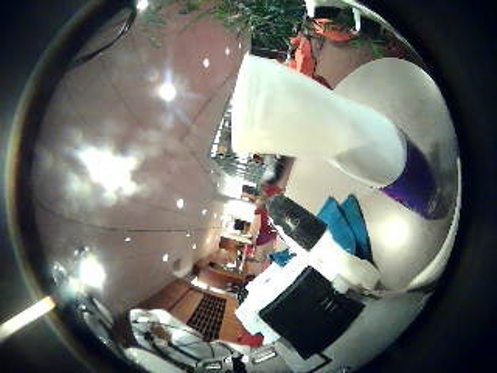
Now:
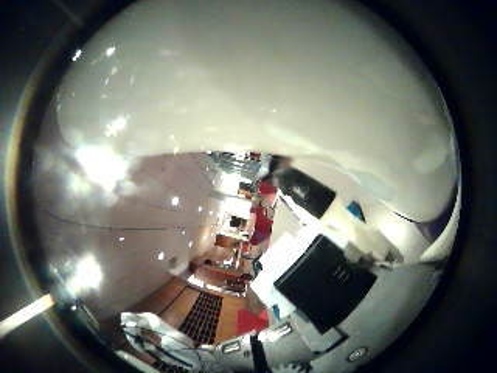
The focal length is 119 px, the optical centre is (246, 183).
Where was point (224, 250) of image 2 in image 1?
[228, 253]
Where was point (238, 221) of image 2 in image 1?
[242, 224]
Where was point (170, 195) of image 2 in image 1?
[174, 196]
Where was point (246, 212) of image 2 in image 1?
[250, 215]
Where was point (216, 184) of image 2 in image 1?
[220, 186]
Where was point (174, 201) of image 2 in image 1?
[179, 203]
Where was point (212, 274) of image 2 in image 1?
[215, 276]
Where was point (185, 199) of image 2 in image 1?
[189, 201]
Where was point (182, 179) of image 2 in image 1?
[187, 182]
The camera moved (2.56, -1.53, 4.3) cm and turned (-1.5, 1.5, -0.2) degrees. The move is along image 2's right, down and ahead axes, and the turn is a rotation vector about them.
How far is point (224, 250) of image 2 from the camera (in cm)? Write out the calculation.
Match in image 1: (228, 253)
Lens distortion: too large to triangulate
Estimated depth: about 547.2 cm
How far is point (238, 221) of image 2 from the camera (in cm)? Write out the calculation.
Match in image 1: (242, 224)
Lens distortion: small
Without the rotation = (242, 224) rotated by (1.5, -1.5, 0.2) degrees = (239, 221)
Parallax in x = 239 - 238 = 1 px, too small to triangulate
Estimated depth: about 545.0 cm
